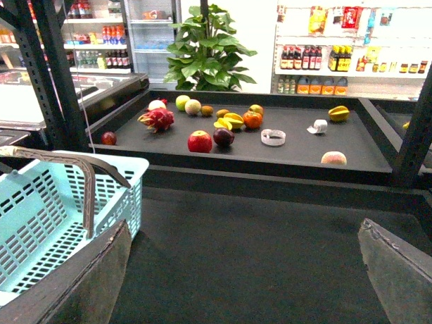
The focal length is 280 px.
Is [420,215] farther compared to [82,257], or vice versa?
[420,215]

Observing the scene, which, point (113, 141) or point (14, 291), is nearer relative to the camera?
point (14, 291)

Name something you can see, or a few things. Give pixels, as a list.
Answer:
- leafy green plant (204, 49)
- white wall (265, 32)

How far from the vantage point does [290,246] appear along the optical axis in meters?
0.676

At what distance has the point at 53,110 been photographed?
871 millimetres

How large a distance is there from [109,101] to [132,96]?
0.683ft

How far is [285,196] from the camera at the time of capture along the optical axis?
2.692 feet

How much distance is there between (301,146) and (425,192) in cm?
45.9

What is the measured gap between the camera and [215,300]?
0.562m

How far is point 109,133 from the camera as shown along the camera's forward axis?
1128 millimetres

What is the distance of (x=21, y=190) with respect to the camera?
1.995 feet

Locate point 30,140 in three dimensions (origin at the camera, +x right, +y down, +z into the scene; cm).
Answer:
(-61.9, -7.2, 92.6)

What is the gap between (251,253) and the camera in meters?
0.660

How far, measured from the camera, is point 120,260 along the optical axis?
0.090 meters

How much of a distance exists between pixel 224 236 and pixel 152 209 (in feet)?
0.760

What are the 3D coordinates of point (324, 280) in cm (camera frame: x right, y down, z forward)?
(23.2, 25.4, 59.4)

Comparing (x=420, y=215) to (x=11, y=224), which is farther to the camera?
(x=420, y=215)

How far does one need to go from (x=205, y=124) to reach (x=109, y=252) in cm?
127.2
